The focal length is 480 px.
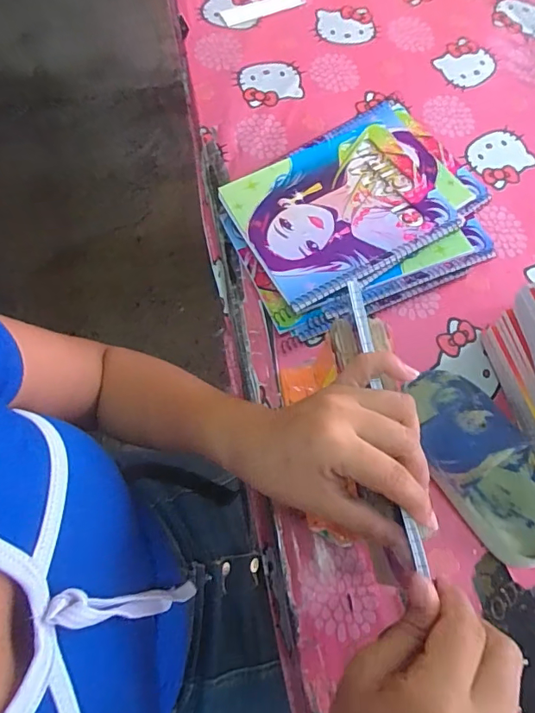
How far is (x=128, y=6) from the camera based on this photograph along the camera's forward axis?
5.132 feet

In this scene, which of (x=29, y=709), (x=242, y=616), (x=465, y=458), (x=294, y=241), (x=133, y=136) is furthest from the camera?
(x=133, y=136)

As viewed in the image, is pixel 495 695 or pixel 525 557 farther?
pixel 525 557

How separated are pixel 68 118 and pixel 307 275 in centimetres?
167.2

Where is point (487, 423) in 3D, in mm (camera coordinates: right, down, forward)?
(181, 55, 399)

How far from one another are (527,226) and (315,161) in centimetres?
25.2

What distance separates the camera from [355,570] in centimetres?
40.2

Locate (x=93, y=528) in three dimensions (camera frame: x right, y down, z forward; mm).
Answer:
(-109, 108, 304)

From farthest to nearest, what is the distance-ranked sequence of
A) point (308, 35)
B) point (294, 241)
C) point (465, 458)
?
point (308, 35) > point (294, 241) > point (465, 458)

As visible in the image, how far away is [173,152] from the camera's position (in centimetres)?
167.9

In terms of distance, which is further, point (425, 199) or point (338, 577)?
point (425, 199)

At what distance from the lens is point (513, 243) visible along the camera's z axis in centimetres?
52.7

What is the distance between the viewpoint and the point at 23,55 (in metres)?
1.608

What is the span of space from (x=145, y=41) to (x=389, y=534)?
189.4 cm

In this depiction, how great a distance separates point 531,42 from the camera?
650mm

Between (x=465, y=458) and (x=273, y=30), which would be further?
(x=273, y=30)

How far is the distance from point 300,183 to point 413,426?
0.988 feet

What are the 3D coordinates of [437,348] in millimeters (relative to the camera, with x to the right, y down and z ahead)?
(169, -8, 481)

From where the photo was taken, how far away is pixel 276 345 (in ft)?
1.532

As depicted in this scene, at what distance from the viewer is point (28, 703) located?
204 millimetres

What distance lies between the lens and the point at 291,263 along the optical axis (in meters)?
0.454

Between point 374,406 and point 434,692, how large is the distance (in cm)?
13.6

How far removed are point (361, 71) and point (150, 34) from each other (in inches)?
53.79
